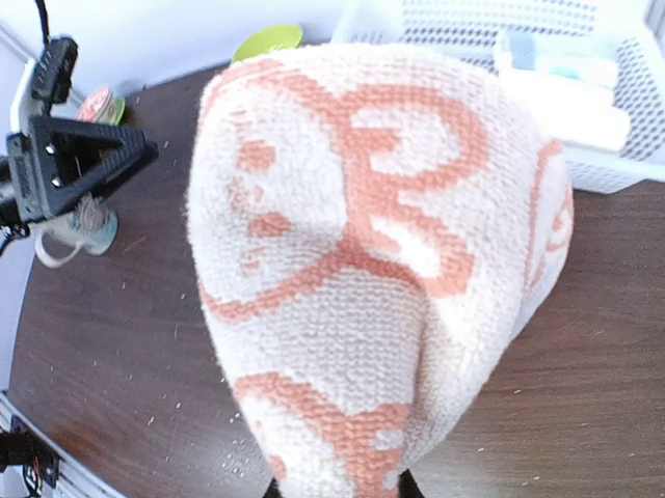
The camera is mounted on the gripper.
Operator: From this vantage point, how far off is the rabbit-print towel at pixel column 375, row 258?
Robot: 5.9 centimeters
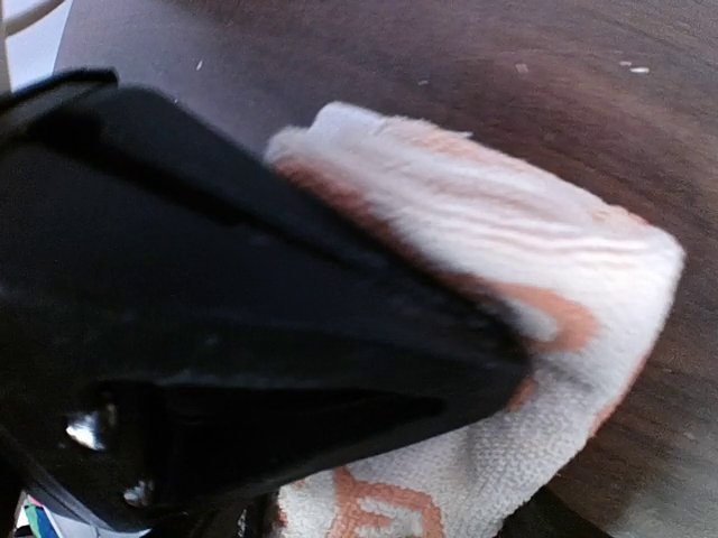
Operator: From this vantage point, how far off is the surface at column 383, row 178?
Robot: 6.9 centimeters
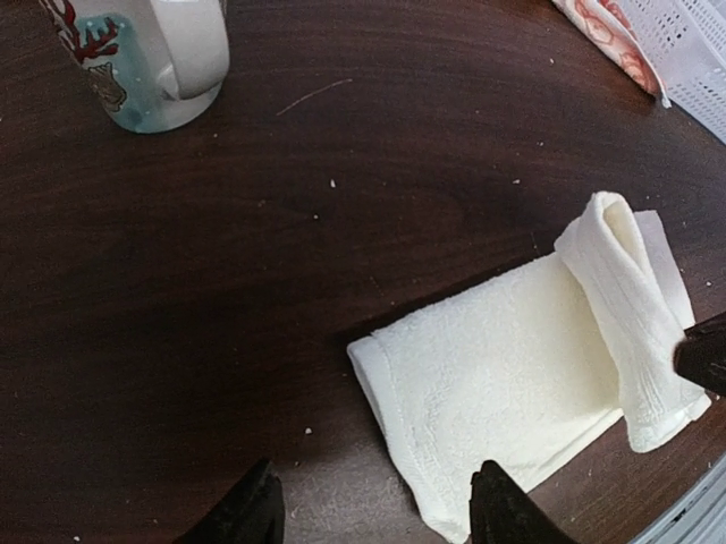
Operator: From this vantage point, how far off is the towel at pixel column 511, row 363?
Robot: 20.1 centimeters
